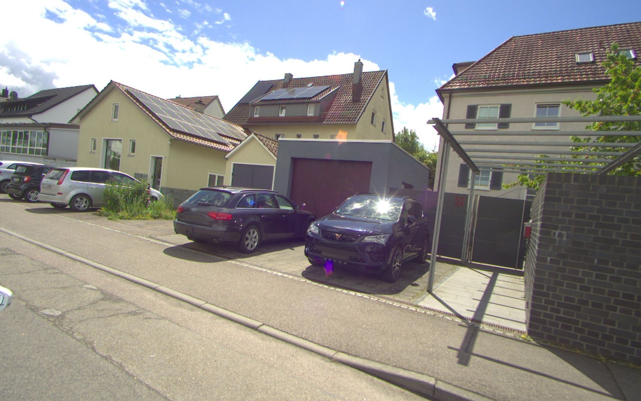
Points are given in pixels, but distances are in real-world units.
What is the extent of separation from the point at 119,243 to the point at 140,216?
4.47 meters

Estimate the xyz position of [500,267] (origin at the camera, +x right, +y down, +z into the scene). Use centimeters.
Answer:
(507, 158, 938)

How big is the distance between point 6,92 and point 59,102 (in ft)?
82.7

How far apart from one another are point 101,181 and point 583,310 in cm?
1425

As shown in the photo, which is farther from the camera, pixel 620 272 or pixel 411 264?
pixel 411 264

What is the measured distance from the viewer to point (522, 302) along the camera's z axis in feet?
18.5

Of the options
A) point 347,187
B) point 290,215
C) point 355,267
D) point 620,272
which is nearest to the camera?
point 620,272

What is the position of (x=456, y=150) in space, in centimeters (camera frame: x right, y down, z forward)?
(264, -111, 647)

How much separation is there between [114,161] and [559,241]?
23.3m

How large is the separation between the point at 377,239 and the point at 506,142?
2.87 m

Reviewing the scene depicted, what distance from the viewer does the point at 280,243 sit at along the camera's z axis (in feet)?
30.0

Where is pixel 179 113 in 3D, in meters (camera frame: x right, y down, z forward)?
(-8.58, -5.52, 19.78)

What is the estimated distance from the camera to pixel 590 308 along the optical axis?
379 centimetres

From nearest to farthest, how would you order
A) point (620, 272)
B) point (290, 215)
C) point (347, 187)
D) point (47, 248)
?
point (620, 272) → point (47, 248) → point (290, 215) → point (347, 187)

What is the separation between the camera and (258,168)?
13.8 metres

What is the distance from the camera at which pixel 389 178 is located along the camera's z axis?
10.6 m

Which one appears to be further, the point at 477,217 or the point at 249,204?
the point at 477,217

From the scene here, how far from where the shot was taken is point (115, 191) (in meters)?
11.8

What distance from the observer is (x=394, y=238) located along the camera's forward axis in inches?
228

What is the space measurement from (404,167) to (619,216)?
832 centimetres

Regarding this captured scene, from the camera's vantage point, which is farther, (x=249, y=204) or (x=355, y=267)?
(x=249, y=204)

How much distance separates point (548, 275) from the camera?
13.1 feet

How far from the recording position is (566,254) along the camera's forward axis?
12.8ft
